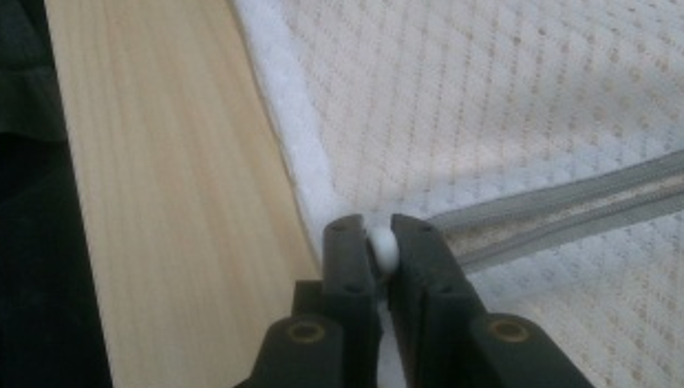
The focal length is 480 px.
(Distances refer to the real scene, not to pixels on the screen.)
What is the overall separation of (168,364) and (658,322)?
5.08 inches

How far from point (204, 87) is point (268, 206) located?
42 millimetres

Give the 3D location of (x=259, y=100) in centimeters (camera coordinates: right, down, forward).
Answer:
(-2.4, -2.7, 14.2)

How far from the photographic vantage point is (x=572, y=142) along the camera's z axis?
13.6 centimetres

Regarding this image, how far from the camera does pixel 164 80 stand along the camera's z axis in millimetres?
145

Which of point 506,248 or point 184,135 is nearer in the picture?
point 506,248

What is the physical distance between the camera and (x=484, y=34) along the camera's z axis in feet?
0.466

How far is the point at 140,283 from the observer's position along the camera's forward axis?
0.131 metres

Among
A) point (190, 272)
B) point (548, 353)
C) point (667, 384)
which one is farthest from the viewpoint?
point (190, 272)

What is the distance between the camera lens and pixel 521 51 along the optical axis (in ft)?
0.458

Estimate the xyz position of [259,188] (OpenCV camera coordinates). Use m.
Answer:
(-0.023, -0.001, 0.136)

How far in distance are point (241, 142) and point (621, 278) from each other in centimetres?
11.0

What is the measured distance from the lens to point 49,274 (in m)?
0.176

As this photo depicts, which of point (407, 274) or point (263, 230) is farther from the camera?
point (263, 230)

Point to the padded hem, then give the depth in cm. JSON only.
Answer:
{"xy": [279, 122], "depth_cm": 14.0}

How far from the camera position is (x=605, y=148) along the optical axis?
13.5 centimetres

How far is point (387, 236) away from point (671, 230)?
8.8cm

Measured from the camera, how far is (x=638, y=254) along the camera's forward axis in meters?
0.128
